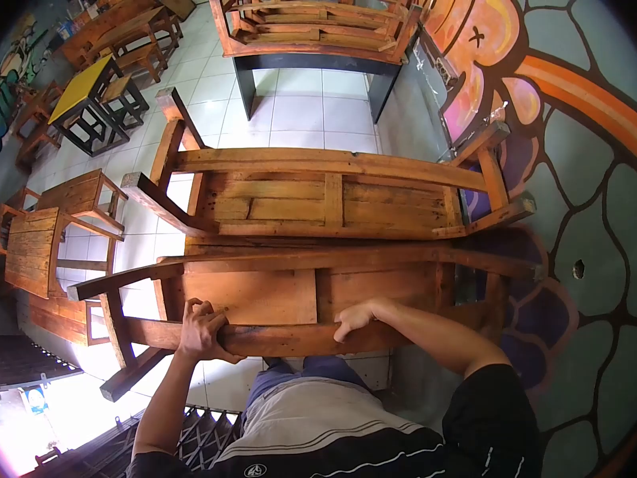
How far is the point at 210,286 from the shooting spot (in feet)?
2.28

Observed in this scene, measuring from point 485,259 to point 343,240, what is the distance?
1.480 feet

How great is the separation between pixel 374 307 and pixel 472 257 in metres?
0.34

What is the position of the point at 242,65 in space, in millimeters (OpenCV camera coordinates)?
(-489, -1128, 1241)

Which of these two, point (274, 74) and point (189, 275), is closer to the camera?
point (189, 275)

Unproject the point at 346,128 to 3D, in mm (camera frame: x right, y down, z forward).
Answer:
(224, -884, 1818)

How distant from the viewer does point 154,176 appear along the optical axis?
1.594 ft

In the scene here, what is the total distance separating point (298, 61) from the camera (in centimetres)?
149.6

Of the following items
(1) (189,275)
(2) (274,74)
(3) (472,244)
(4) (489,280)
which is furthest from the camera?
(2) (274,74)

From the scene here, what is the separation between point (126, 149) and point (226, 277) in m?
2.08

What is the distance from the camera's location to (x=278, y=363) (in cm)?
130.9

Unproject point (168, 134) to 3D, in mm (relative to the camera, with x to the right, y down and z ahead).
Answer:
(-401, -286, 525)

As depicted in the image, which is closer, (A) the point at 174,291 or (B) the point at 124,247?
(A) the point at 174,291

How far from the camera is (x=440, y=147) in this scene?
948 millimetres

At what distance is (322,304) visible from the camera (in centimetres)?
72.9

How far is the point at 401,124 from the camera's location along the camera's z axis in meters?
1.39

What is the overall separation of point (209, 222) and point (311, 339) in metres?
0.48

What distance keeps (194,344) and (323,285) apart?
16.17 inches

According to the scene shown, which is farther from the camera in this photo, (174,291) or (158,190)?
(174,291)

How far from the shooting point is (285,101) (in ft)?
5.93

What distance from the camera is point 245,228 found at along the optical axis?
0.73 m

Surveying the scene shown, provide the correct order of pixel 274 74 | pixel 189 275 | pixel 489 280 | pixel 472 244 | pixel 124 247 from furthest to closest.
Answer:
pixel 274 74
pixel 124 247
pixel 472 244
pixel 189 275
pixel 489 280

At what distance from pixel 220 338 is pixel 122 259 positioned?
1775 mm
